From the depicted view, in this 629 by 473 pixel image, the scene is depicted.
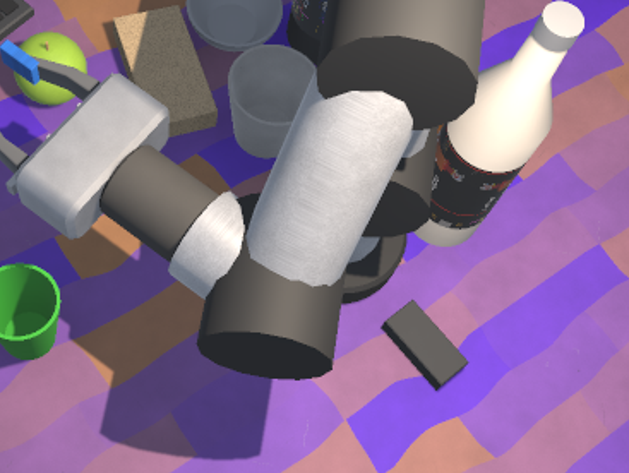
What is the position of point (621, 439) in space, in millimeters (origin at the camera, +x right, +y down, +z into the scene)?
(277, 183, 902)

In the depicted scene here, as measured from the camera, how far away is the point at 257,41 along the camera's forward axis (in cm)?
97.6

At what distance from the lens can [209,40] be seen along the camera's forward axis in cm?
97.0

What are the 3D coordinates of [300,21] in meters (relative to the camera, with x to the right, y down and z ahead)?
(-0.014, -0.207, 0.976)

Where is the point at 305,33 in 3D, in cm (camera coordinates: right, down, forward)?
(-0.9, -19.7, 98.2)

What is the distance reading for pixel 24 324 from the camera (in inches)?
33.54

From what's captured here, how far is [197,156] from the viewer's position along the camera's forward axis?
0.951 m

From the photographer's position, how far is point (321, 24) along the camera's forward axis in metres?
0.959

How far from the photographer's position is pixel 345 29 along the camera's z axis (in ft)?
1.922

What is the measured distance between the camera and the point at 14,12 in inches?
38.11

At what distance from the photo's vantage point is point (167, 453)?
32.68 inches

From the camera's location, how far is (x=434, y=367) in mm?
881
